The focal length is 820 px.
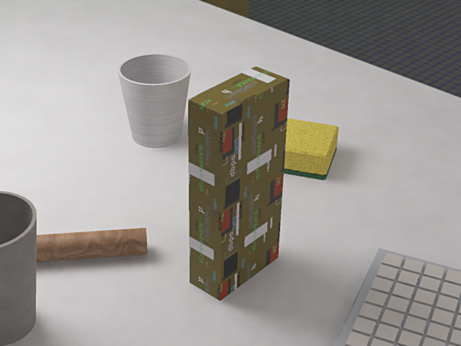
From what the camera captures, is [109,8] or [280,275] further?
[109,8]

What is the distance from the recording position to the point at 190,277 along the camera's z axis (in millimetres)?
735

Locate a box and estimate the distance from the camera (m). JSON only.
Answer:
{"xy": [235, 179], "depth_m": 0.665}

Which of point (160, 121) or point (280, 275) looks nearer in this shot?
point (280, 275)

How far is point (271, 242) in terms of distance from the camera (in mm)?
751

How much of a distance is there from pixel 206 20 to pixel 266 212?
607 mm

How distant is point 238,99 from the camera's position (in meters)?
0.638

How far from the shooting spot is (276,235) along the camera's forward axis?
752 mm

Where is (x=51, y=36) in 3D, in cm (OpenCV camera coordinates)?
(-26.3, -20.0, 119.9)

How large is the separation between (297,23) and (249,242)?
2.960m

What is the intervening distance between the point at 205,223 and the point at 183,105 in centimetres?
26.6

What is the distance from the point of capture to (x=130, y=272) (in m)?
0.750

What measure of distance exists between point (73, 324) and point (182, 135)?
1.083 ft

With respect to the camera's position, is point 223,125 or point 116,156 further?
point 116,156

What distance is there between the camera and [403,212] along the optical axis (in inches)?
33.06

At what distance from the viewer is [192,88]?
106.7cm

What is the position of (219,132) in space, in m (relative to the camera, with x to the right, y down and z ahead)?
(-0.009, -0.031, 0.629)

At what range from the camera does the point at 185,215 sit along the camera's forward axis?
828 mm
